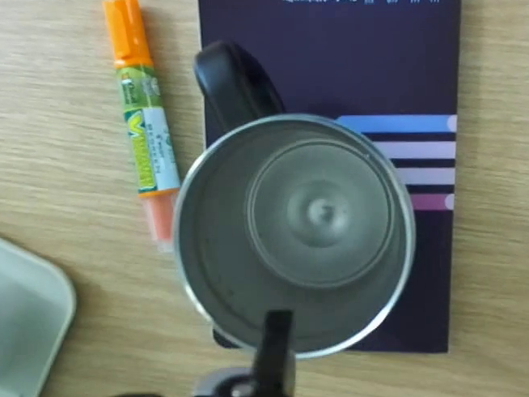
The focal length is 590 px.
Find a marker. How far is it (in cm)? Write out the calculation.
Pixel: (133, 64)
Opposite edges: (127, 127), (166, 120)
Apparent size = √((166 − 127)² + (127 − 120)²) = 40 px
True size ≈ 2.0 cm
Distance from the camera = focal length × true size / apparent size = 590 × 2.0 / 40 = 29.5 cm
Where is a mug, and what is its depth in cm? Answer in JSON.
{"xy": [295, 222], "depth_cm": 28.0}
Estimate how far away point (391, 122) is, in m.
0.31
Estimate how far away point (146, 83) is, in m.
0.30
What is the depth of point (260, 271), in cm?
27.0
